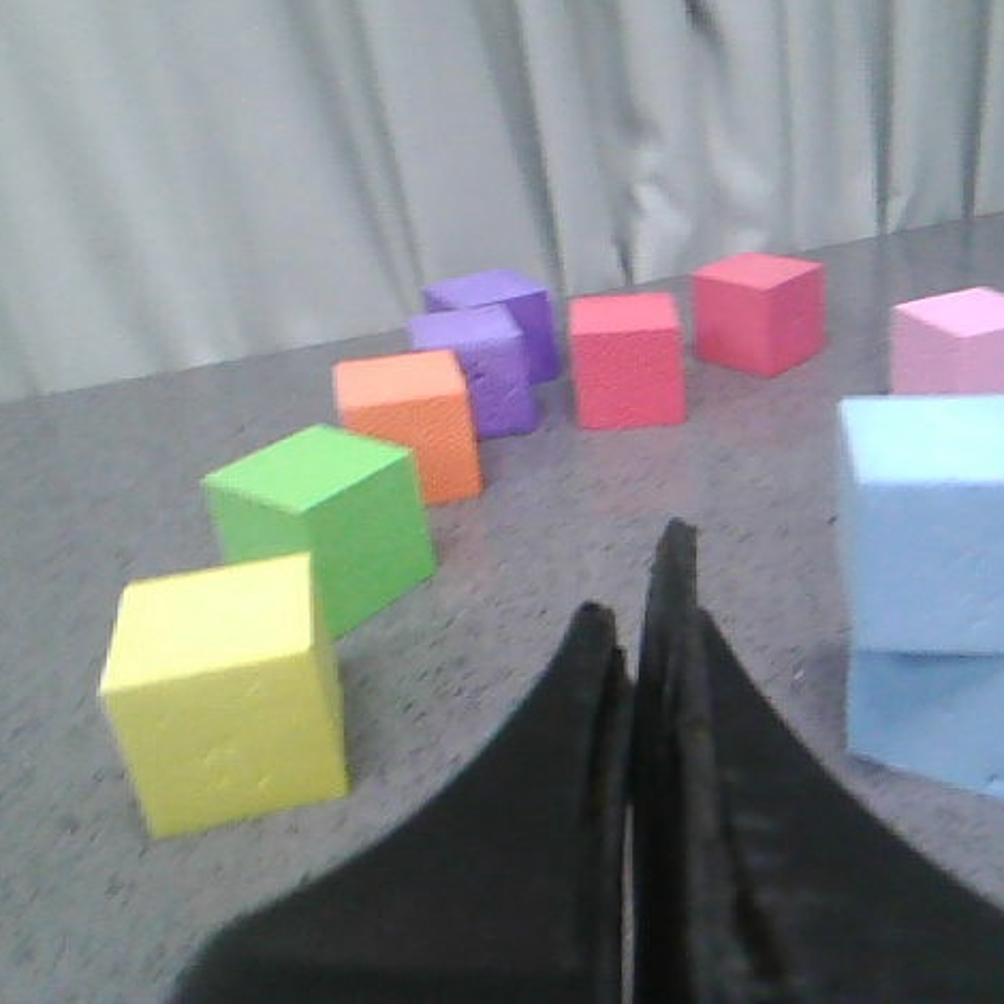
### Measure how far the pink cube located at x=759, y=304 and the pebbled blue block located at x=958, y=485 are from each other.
36.8 cm

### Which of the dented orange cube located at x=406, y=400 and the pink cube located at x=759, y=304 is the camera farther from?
The pink cube

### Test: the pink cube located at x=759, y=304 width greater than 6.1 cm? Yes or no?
Yes

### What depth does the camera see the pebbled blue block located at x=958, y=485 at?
28.4 cm

